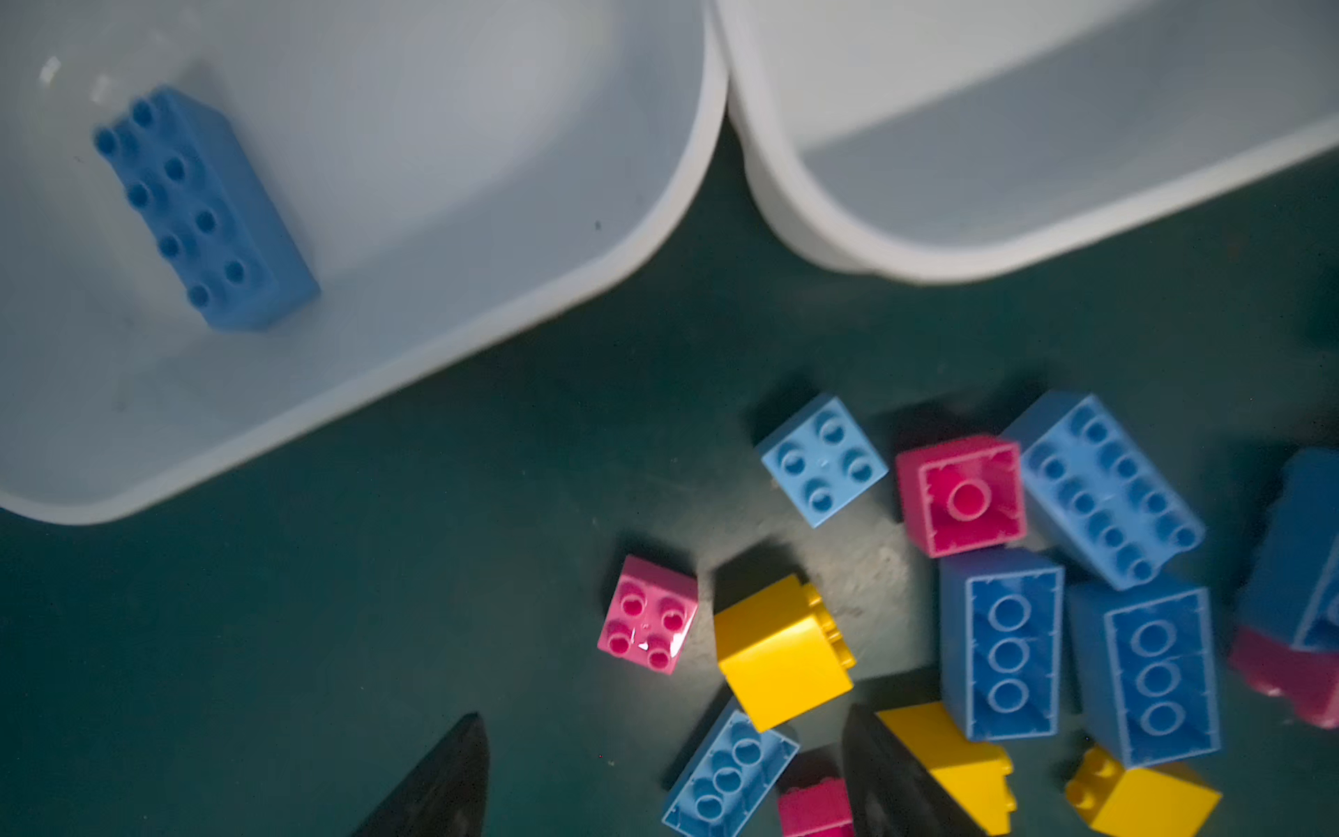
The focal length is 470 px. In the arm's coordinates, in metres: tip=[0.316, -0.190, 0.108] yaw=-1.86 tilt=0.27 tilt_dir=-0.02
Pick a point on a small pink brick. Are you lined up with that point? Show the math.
Small pink brick: pixel (816, 809)
Spot straight below the gripper: (673, 536)
Offset right in the picture ≈ 0.060 m
Offset up in the picture ≈ -0.104 m
Picture right, in the arm's axes = (cos(yaw), sin(yaw)) = (cos(-1.86), sin(-1.86)) = (-0.285, -0.958)
Picture up, in the arm's axes = (-sin(yaw), cos(yaw)) = (0.958, -0.285)
Move = offset right × picture right + offset up × picture up = 0.060 × (-0.285, -0.958) + (-0.104) × (0.958, -0.285) = (-0.117, -0.028) m
Goal = tip + move = (0.316, -0.190) + (-0.117, -0.028) = (0.199, -0.218) m
Distance to move = √((-0.117)² + (-0.028)²) = 0.120 m
Lined up (within 0.02 m)? 0.120 ≥ 0.02, so no
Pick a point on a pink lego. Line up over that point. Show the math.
Pink lego: pixel (959, 480)
Spot straight below the gripper: (673, 536)
Offset right in the picture ≈ 0.097 m
Offset up in the picture ≈ 0.029 m
Picture right, in the arm's axes = (cos(yaw), sin(yaw)) = (cos(-1.86), sin(-1.86)) = (-0.285, -0.958)
Picture up, in the arm's axes = (-sin(yaw), cos(yaw)) = (0.958, -0.285)
Move = offset right × picture right + offset up × picture up = 0.097 × (-0.285, -0.958) + 0.029 × (0.958, -0.285) = (0.000, -0.101) m
Goal = tip + move = (0.316, -0.190) + (0.000, -0.101) = (0.316, -0.291) m
Distance to move = √(0.000² + (-0.101)²) = 0.101 m
Lined up before moving (within 0.02 m)? 0.101 ≥ 0.02, so no
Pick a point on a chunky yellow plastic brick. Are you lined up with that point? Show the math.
Chunky yellow plastic brick: pixel (1160, 800)
Spot straight below the gripper: (673, 536)
Offset right in the picture ≈ 0.193 m
Offset up in the picture ≈ -0.092 m
Picture right, in the arm's axes = (cos(yaw), sin(yaw)) = (cos(-1.86), sin(-1.86)) = (-0.285, -0.958)
Picture up, in the arm's axes = (-sin(yaw), cos(yaw)) = (0.958, -0.285)
Move = offset right × picture right + offset up × picture up = 0.193 × (-0.285, -0.958) + (-0.092) × (0.958, -0.285) = (-0.143, -0.159) m
Goal = tip + move = (0.316, -0.190) + (-0.143, -0.159) = (0.173, -0.349) m
Distance to move = √((-0.143)² + (-0.159)²) = 0.214 m
Lined up (within 0.02 m)? 0.214 ≥ 0.02, so no
